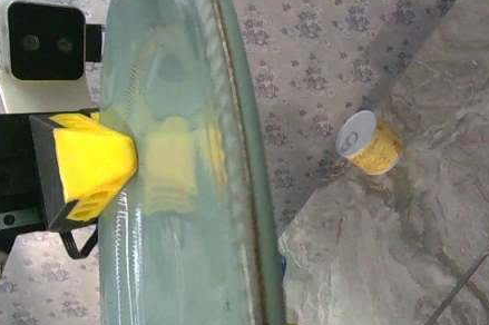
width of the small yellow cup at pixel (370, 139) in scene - 0.095 m
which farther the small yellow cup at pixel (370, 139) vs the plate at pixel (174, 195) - the small yellow cup
